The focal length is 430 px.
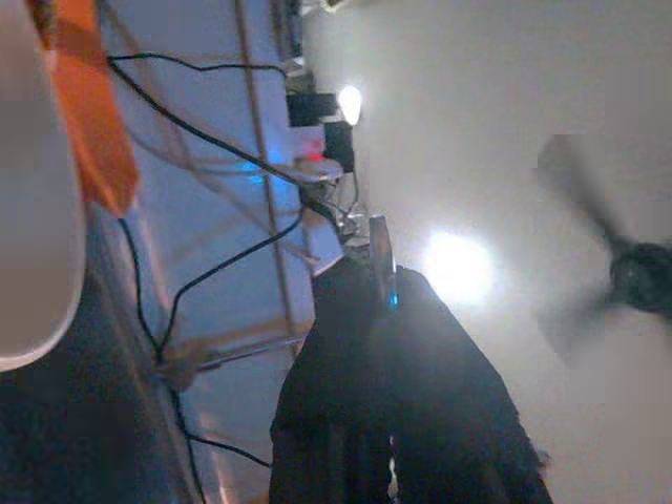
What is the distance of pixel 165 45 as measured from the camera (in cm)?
43.3

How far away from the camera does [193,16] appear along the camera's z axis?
0.433 meters

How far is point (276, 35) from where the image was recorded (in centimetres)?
46.3

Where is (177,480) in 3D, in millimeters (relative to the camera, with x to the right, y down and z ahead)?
(-208, 292, 539)

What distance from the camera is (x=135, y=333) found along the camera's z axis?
46.7 cm

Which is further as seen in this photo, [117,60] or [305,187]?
[305,187]

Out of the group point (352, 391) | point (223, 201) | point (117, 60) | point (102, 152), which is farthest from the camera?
point (223, 201)

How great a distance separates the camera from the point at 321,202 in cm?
55.1

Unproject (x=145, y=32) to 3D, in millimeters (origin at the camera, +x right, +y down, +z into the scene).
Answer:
(-195, -218, 423)

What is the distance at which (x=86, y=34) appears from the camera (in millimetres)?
322

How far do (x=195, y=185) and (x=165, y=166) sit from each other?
0.127 feet

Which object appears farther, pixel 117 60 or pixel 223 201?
pixel 223 201

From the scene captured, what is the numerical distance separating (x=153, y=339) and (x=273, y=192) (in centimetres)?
23.9

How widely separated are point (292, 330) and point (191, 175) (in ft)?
0.828

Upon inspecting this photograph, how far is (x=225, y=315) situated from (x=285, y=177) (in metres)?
0.201

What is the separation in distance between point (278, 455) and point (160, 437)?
0.532m

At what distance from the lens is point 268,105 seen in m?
0.486

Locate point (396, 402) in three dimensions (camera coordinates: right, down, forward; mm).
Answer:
(9, 23, 66)

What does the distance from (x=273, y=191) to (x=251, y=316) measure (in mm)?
177

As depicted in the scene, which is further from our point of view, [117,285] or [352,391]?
[117,285]

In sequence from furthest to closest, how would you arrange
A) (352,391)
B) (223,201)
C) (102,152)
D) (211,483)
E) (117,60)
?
1. (211,483)
2. (223,201)
3. (117,60)
4. (102,152)
5. (352,391)

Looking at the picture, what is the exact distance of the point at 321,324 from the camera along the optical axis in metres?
0.075

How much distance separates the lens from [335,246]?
559 millimetres
